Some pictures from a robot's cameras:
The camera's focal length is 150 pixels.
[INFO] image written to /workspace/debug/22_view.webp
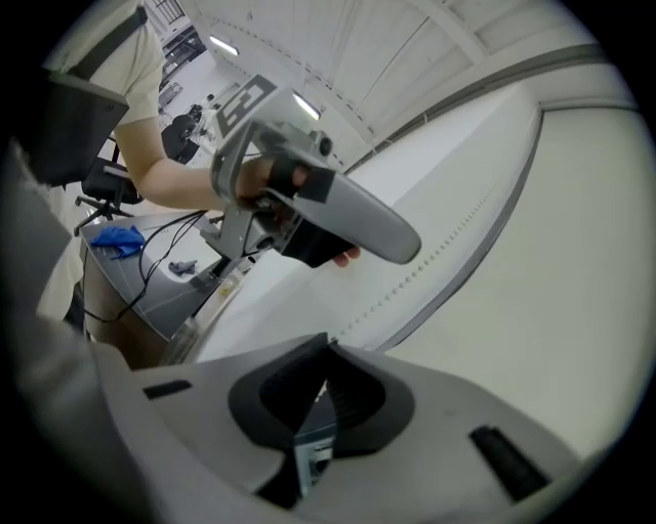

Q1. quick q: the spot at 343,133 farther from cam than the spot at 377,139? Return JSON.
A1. {"estimate": true}

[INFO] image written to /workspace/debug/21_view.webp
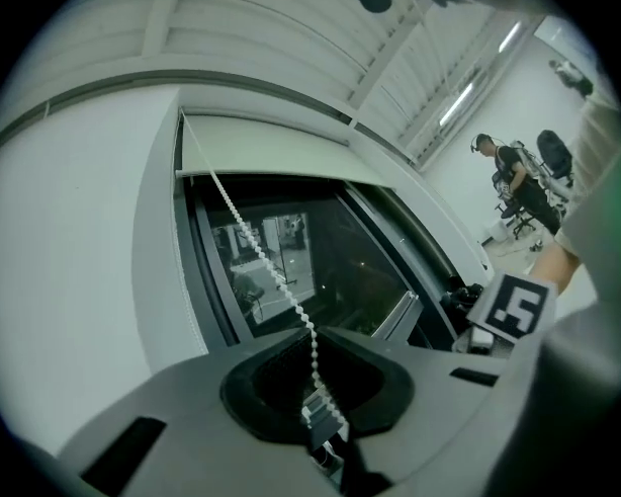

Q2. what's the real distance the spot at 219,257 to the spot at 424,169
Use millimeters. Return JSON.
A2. {"estimate_mm": 3780}

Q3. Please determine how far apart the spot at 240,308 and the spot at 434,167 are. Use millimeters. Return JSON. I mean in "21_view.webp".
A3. {"estimate_mm": 3901}

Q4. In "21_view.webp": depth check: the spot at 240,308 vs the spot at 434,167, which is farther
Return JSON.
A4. {"estimate": "spot at 434,167"}

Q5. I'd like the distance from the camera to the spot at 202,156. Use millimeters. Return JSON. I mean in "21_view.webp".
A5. {"estimate_mm": 393}

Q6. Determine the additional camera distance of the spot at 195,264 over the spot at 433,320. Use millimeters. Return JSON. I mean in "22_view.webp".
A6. {"estimate_mm": 448}

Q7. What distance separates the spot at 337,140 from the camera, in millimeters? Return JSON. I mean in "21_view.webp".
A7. {"estimate_mm": 1177}

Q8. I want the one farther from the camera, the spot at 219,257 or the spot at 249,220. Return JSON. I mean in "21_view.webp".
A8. {"estimate": "spot at 249,220"}

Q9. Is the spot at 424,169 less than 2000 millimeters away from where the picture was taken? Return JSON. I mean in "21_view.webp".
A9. {"estimate": false}

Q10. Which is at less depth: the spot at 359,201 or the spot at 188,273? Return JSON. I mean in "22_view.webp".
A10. {"estimate": "spot at 359,201"}

